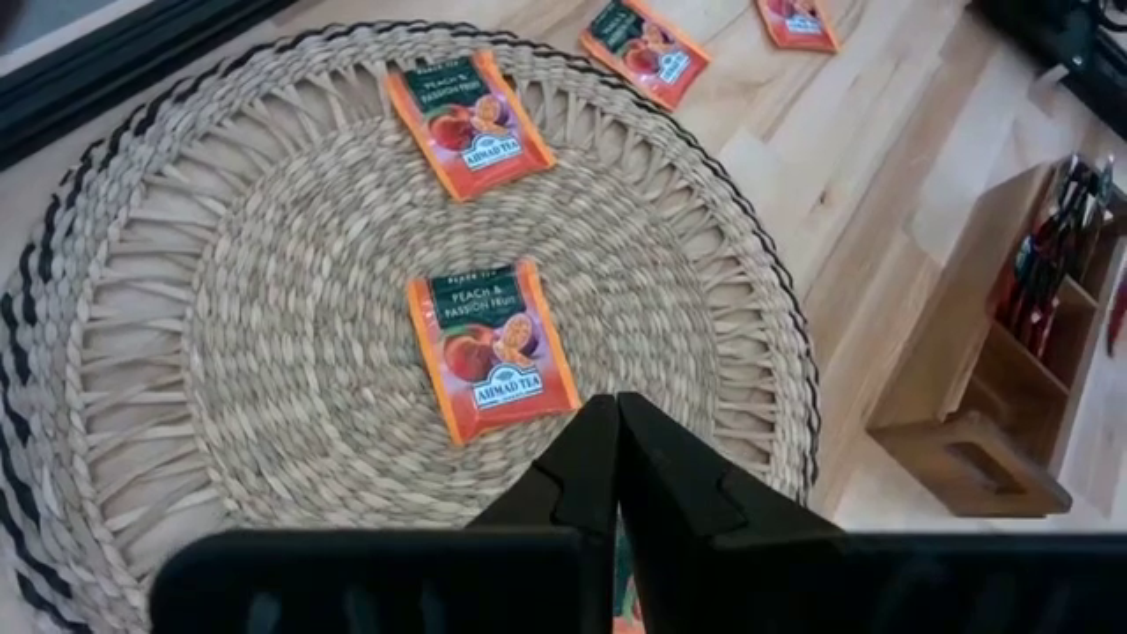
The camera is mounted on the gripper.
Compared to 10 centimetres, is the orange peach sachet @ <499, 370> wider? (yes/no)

No.

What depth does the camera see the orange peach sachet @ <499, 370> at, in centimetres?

25.9 centimetres.

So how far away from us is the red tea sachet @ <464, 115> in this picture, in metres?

0.297 metres.

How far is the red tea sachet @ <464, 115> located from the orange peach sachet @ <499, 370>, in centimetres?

13.7 centimetres.

